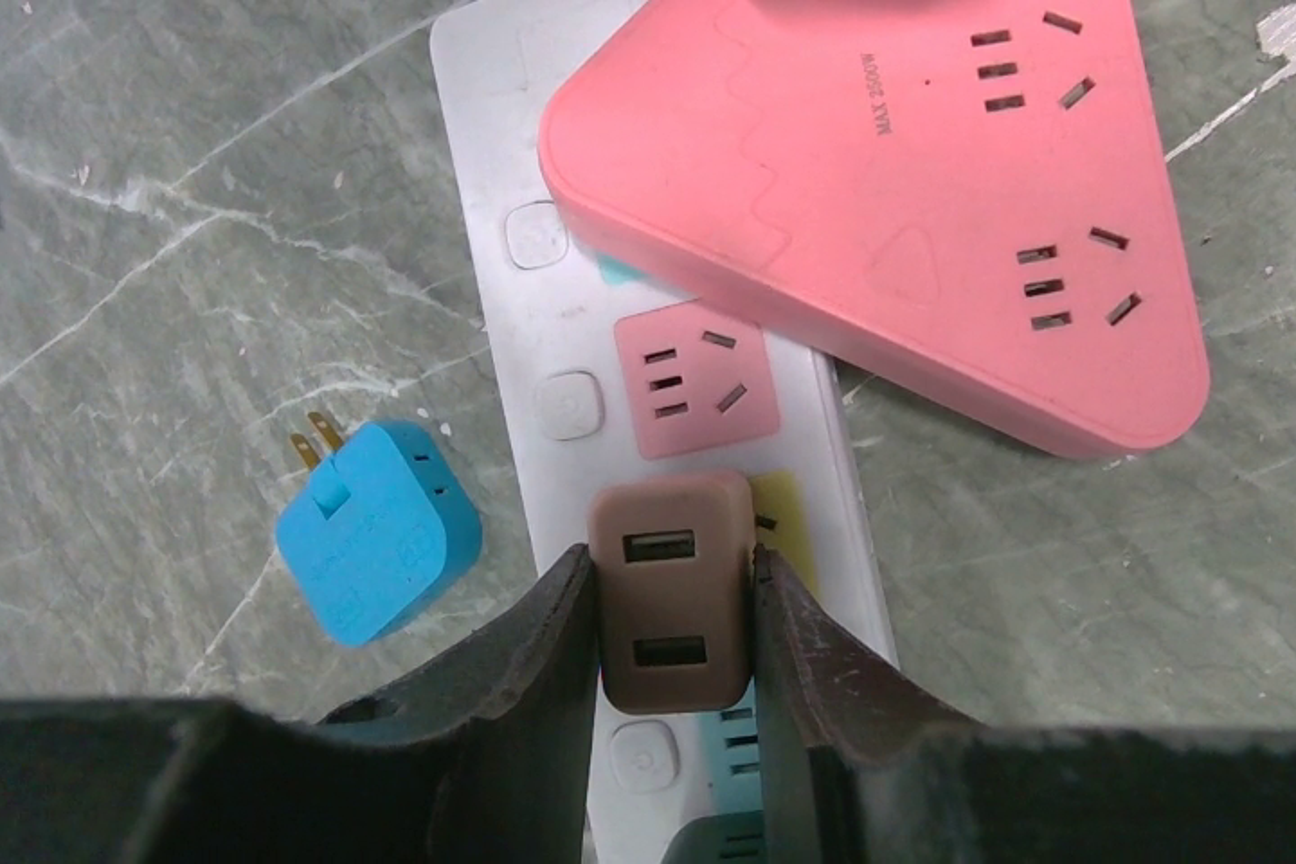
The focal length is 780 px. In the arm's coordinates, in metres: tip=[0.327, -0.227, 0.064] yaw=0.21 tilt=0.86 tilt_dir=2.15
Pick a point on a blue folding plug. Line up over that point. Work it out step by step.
Blue folding plug: pixel (380, 530)
Spot straight below the gripper: (750, 500)
Error right in the picture ≈ -0.127 m
Error up in the picture ≈ -0.022 m
Picture right, in the arm's axes = (cos(yaw), sin(yaw)) = (cos(0.21), sin(0.21)) = (0.978, 0.208)
Picture up, in the arm's axes = (-sin(yaw), cos(yaw)) = (-0.208, 0.978)
Move = error right × picture right + error up × picture up = -0.127 × (0.978, 0.208) + (-0.022) × (-0.208, 0.978) = (-0.120, -0.048) m
New position = tip + move = (0.327, -0.227) + (-0.120, -0.048) = (0.207, -0.275) m
Distance to move = √((-0.120)² + (-0.048)²) = 0.129 m
Lined up to begin with (within 0.02 m)? 0.129 ≥ 0.02, so no
